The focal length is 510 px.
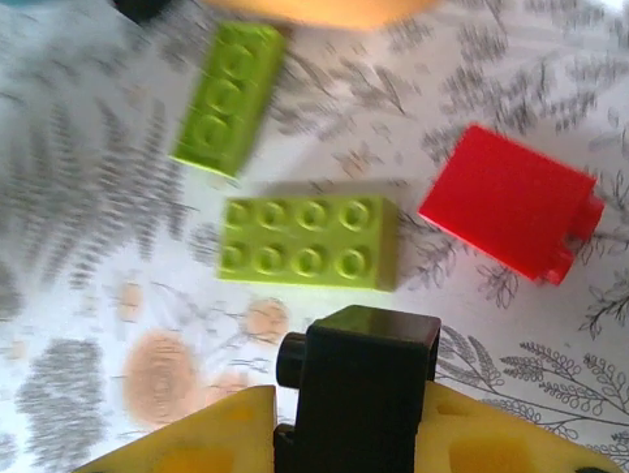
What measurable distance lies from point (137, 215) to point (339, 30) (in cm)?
12.5

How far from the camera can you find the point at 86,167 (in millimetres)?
263

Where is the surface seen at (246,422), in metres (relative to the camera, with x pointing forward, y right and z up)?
(0.078, -0.010, -0.028)

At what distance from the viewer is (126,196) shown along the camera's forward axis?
247mm

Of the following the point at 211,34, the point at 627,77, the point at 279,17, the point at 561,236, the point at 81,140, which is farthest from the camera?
the point at 81,140

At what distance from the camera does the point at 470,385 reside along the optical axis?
0.164 metres

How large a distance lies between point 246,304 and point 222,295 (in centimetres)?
1.3

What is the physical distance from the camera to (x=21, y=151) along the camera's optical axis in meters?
0.290

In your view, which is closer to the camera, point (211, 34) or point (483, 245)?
point (483, 245)

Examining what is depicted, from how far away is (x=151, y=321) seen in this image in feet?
0.747

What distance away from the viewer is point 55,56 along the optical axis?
0.290 m

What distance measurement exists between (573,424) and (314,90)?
152mm

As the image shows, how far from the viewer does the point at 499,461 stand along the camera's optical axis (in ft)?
0.232

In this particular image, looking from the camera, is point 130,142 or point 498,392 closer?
point 498,392

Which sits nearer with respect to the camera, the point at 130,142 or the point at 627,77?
the point at 627,77

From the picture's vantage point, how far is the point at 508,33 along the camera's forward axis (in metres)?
0.176

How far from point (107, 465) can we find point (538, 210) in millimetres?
116

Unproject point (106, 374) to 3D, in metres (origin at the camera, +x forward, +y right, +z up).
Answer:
(0.235, -0.094, -0.062)

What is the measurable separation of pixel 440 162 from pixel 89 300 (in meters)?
0.176

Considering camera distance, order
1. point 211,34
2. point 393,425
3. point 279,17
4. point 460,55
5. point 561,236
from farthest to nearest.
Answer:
point 211,34 → point 279,17 → point 460,55 → point 561,236 → point 393,425

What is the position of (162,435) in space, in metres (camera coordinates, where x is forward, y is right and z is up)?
(0.074, -0.022, -0.028)

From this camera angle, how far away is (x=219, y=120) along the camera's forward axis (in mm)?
213

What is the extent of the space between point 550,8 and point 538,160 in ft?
0.234
